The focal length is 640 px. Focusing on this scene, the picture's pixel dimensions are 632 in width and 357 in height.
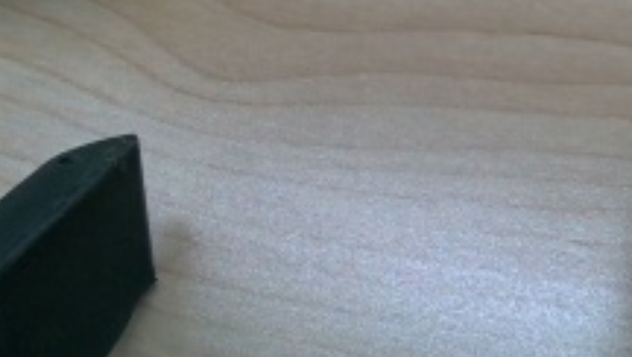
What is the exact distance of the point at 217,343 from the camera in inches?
3.89

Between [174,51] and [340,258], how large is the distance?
0.168ft

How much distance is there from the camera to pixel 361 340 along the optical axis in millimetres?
97

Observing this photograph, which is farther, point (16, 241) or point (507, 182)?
point (507, 182)

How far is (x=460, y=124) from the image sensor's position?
110mm

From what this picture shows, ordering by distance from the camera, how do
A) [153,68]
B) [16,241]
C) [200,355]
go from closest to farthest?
[16,241], [200,355], [153,68]

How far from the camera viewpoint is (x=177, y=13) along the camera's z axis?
0.407 ft

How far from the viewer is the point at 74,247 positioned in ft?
0.242

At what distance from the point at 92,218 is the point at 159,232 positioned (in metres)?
0.030

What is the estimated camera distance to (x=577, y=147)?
107 mm

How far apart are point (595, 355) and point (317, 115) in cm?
5.9

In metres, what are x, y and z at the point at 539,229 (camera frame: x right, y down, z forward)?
(0.037, 0.008, 0.102)

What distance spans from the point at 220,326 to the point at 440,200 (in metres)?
0.040

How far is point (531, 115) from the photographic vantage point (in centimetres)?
11.0

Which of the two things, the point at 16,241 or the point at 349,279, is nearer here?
the point at 16,241

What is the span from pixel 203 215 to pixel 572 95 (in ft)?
0.223

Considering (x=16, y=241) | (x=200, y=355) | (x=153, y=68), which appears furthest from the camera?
(x=153, y=68)

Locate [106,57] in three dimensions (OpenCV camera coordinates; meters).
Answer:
(-0.039, -0.023, 0.121)

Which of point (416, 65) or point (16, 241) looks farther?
point (416, 65)

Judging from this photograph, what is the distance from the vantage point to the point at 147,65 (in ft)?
0.393

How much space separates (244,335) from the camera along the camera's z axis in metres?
0.099

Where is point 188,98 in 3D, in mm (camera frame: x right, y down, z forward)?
(-23, -15, 116)

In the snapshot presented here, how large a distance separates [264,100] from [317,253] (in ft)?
0.098
